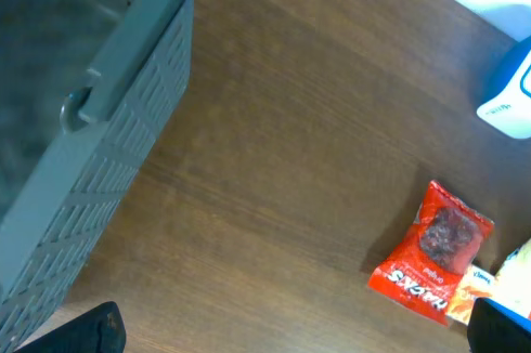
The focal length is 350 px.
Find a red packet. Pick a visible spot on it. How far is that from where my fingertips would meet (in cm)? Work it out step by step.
Where the fingertips would meet: at (295, 320), depth ≈ 9.5 cm
Red packet: at (417, 277), depth ≈ 44.7 cm
Forward = object depth − fingertip depth = 44.7 − 9.5 = 35.2 cm
Right of the fingertips ≈ 15.1 cm
Down from the fingertips ≈ 7.0 cm
Total distance = √(forward² + right² + down²) = √(35.2² + 15.1² + 7.0²) = 38.9 cm
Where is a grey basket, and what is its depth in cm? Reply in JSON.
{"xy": [22, 270], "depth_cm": 14.9}
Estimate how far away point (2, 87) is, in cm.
36.2
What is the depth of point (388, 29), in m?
0.489
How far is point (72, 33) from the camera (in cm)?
37.8
